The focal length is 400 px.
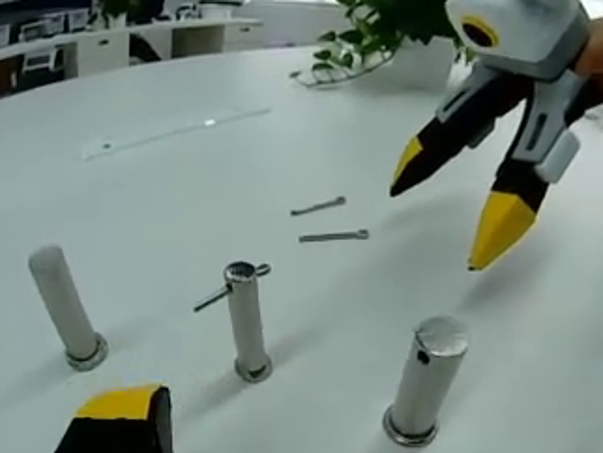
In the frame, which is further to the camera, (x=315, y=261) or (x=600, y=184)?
(x=600, y=184)

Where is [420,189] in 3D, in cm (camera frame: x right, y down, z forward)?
(11.4, -3.5, 36.8)

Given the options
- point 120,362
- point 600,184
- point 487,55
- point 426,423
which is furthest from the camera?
point 600,184

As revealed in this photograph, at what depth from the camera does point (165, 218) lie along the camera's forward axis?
310mm

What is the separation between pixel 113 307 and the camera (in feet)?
0.724

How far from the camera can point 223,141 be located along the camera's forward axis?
460mm

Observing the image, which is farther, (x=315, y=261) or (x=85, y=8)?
(x=85, y=8)

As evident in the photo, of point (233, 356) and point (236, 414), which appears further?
point (233, 356)

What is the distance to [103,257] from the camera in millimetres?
261

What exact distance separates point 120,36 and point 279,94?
2408 mm

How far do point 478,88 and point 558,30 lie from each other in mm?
82

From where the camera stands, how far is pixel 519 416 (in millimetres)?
158

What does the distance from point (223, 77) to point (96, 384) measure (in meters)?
0.734

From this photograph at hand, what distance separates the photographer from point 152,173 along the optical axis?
14.90 inches

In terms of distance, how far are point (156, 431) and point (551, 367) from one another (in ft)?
0.666

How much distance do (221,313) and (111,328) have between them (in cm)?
6.8

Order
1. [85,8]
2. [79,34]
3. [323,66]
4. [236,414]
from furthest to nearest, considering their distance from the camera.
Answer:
[85,8] → [79,34] → [323,66] → [236,414]

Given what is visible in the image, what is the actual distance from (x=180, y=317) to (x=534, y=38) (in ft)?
0.832

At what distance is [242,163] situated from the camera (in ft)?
1.329

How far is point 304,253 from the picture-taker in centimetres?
27.6

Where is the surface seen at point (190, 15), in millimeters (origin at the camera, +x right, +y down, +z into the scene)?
(-1206, -2042, 3458)

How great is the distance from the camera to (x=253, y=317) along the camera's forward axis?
16.7cm

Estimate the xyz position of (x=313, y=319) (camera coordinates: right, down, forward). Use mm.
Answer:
(6, 53, 222)
